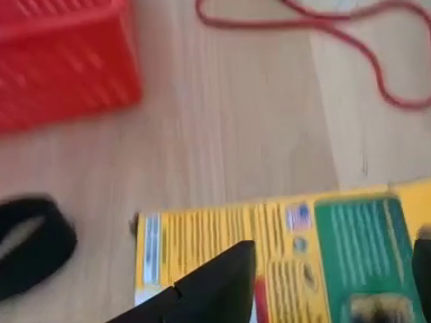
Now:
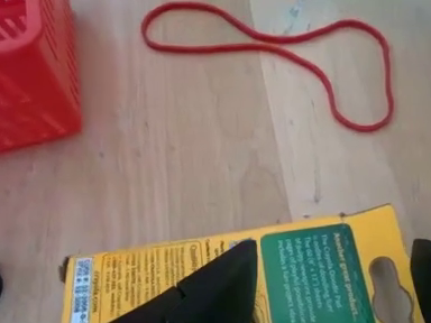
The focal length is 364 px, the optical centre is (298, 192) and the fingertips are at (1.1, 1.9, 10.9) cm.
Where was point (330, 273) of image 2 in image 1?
[379, 238]
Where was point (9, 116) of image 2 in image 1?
[84, 84]
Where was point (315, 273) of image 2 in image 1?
[365, 237]
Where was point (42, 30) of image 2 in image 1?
[122, 1]
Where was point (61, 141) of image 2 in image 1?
[123, 110]
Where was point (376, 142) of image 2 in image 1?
[422, 119]
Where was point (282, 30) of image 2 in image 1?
[330, 7]
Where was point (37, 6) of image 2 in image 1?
out of view
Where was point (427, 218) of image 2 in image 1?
out of view
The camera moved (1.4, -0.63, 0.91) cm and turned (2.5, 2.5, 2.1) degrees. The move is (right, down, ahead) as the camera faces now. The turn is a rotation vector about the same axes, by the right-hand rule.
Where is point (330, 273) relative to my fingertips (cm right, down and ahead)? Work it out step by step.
In image 1: (379, 238)
Lens distortion: small
With the camera's turn undone = (379, 238) rotated by (-2.5, -2.5, -2.1) degrees = (365, 251)
Parallax in x = 365 - 330 = 35 px
Pixels from centre = 365 - 298 = 67 px
Depth = (focal length * move right - pixels from centre * move ahead) / parallax = (364 * 1.4 - 67 * 0.91) / 35 = (509.6 - 60.97) / 35 = 448.63 / 35 = 12.8 cm
Right of the camera = (x - centre x) * depth / focal length = (330 - 298) * 12.8 / 364 = 1.1 cm
Down from the camera = (y - centre y) * depth / focal length = (273 - 192) * 12.8 / 364 = 2.8 cm
Offset = (right, down, depth) - fingertips = (1.1, 2.8, 12.8) - (1.1, 1.9, 10.9) = (0.0, 0.9, 1.9) cm
Would the fingertips close on that exact spot? maybe
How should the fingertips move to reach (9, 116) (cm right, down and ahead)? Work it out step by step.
In image 1: (84, 84)
Lens distortion: small
With the camera's turn undone = (84, 84) rotated by (-2.5, -2.5, -2.1) degrees = (61, 107)
Parallax in x = 61 - 9 = 52 px
Pixels from centre = 61 - 298 = -237 px
Depth = (focal length * move right - pixels from centre * move ahead) / parallax = (364 * 1.4 - (-237) * 0.91) / 52 = (509.6 - (-215.67)) / 52 = 725.27 / 52 = 13.9 cm
Right of the camera: about -11.2 cm
Down from the camera: about -3.0 cm
Offset = (right, down, depth) - fingertips = (-11.2, -3.0, 13.9) - (1.1, 1.9, 10.9) = (-12.3, -4.9, 3.0) cm
Would the fingertips close on that exact spot? no
